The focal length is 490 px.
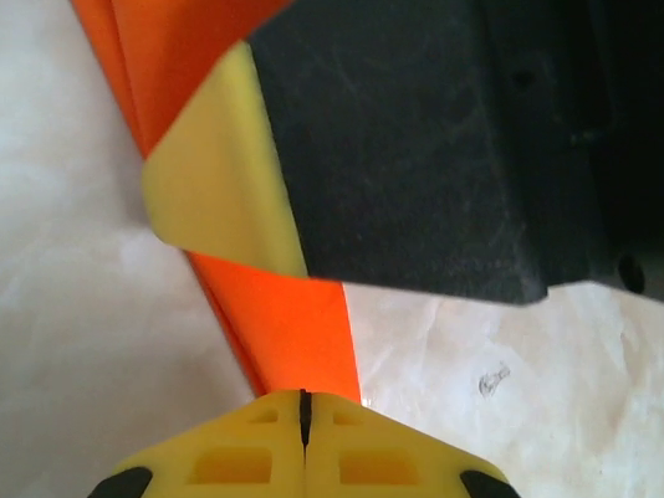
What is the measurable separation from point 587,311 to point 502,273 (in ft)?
0.433

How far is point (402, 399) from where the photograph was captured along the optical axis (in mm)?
131

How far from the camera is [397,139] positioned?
68 millimetres

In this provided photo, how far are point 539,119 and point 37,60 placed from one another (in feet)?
0.310

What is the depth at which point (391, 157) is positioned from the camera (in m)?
0.068

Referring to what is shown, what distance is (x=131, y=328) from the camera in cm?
9.7

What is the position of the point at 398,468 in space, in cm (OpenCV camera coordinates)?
(1.0, 3.2, 7.3)

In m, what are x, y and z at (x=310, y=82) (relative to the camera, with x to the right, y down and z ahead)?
(-0.003, -0.023, 0.068)

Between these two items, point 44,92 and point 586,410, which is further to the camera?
point 586,410

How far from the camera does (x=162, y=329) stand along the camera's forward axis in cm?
10.1

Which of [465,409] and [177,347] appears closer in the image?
[177,347]

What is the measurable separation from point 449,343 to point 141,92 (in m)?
0.104

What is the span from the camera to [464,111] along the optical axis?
0.066 m

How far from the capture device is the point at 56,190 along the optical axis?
9.3cm

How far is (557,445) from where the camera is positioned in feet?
0.529

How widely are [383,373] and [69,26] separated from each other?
109 millimetres

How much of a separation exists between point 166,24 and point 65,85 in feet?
0.082

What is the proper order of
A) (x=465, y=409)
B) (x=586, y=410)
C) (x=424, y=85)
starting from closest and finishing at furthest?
(x=424, y=85) → (x=465, y=409) → (x=586, y=410)

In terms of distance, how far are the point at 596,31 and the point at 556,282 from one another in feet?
0.115

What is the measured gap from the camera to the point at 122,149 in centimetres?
10.1

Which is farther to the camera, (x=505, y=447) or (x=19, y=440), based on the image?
(x=505, y=447)

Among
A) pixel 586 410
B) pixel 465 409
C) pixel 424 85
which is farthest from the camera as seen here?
pixel 586 410

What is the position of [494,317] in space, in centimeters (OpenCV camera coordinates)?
(5.0, 2.1, 15.4)
